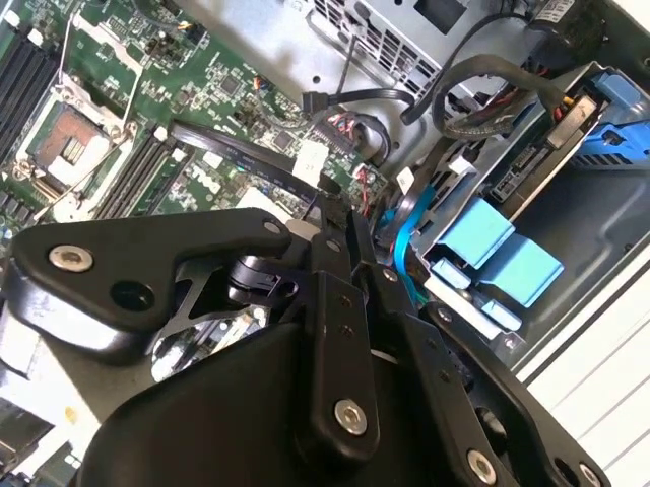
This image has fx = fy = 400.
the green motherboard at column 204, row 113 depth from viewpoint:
12.4 in
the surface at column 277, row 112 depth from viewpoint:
12.2 in
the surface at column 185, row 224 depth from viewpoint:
3.7 in
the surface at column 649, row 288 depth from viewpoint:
13.3 in
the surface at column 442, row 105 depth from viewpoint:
6.4 in
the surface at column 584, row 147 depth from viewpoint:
9.1 in
